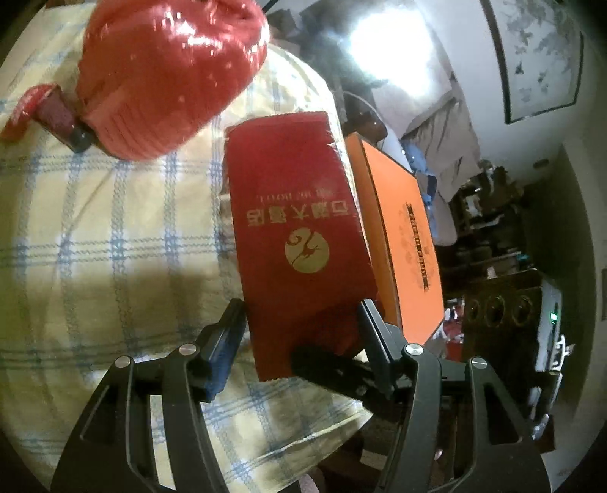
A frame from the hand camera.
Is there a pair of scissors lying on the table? No, there is not.
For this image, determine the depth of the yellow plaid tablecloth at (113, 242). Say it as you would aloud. eight centimetres
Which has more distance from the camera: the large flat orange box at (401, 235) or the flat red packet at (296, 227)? the large flat orange box
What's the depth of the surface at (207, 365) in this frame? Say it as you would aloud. seven centimetres
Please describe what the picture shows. A black two-fingered gripper is positioned over a table covered with a plaid cloth, on which lie a red packet with gold printing, an orange box and a shiny red bundle, with a cluttered room in the background.
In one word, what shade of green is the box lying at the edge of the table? Orange
